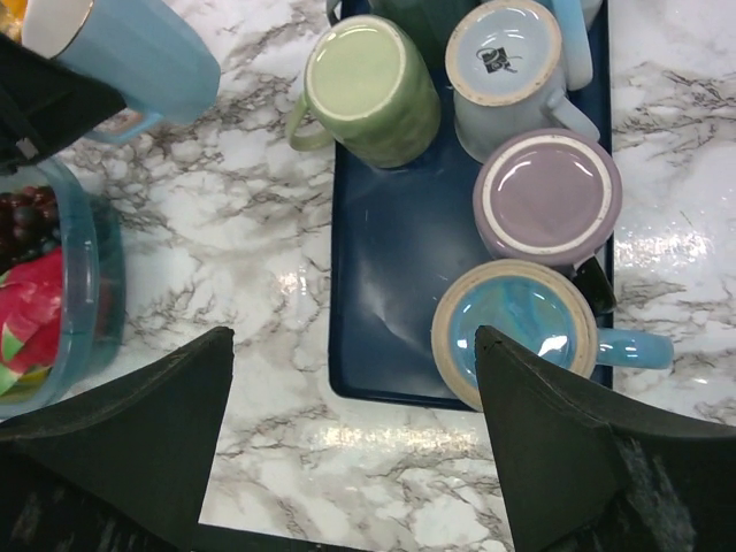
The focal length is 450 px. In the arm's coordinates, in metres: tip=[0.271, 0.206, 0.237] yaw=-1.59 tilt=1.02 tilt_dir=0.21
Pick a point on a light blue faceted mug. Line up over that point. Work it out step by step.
Light blue faceted mug: pixel (520, 298)
Where the gripper would land: (428, 334)
Gap right in the picture ≈ 0.050 m
Gap up in the picture ≈ 0.019 m
Picture right, in the arm's axes = (cos(yaw), sin(yaw)) = (cos(-1.59), sin(-1.59)) = (-0.019, -1.000)
Picture up, in the arm's axes = (-sin(yaw), cos(yaw)) = (1.000, -0.019)
Move = gap right * picture right + gap up * picture up = 0.050 * (-0.019, -1.000) + 0.019 * (1.000, -0.019) = (0.018, -0.050) m
New position = tip + move = (0.271, 0.206) + (0.018, -0.050) = (0.289, 0.156) m
Length of the move = sqrt(0.018^2 + (-0.050)^2) = 0.053 m
Already lined up (within 0.02 m)? 0.053 >= 0.02, so no
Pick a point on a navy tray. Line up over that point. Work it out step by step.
Navy tray: pixel (405, 235)
Where the gripper would land: (428, 334)
Gap right in the picture ≈ -0.043 m
Gap up in the picture ≈ 0.080 m
Picture right, in the arm's axes = (cos(yaw), sin(yaw)) = (cos(-1.59), sin(-1.59)) = (-0.019, -1.000)
Picture up, in the arm's axes = (-sin(yaw), cos(yaw)) = (1.000, -0.019)
Move = gap right * picture right + gap up * picture up = -0.043 * (-0.019, -1.000) + 0.080 * (1.000, -0.019) = (0.081, 0.041) m
New position = tip + move = (0.271, 0.206) + (0.081, 0.041) = (0.352, 0.247) m
Length of the move = sqrt(0.081^2 + 0.041^2) = 0.091 m
Already lined up (within 0.02 m)? 0.091 >= 0.02, so no
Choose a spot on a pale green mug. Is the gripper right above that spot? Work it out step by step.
Pale green mug: pixel (369, 92)
Where the gripper would land: (428, 334)
Gap right in the picture ≈ -0.040 m
Gap up in the picture ≈ 0.159 m
Picture right, in the arm's axes = (cos(yaw), sin(yaw)) = (cos(-1.59), sin(-1.59)) = (-0.019, -1.000)
Picture up, in the arm's axes = (-sin(yaw), cos(yaw)) = (1.000, -0.019)
Move = gap right * picture right + gap up * picture up = -0.040 * (-0.019, -1.000) + 0.159 * (1.000, -0.019) = (0.160, 0.037) m
New position = tip + move = (0.271, 0.206) + (0.160, 0.037) = (0.431, 0.243) m
Length of the move = sqrt(0.160^2 + 0.037^2) = 0.164 m
Lined up (within 0.02 m)? 0.164 >= 0.02, so no
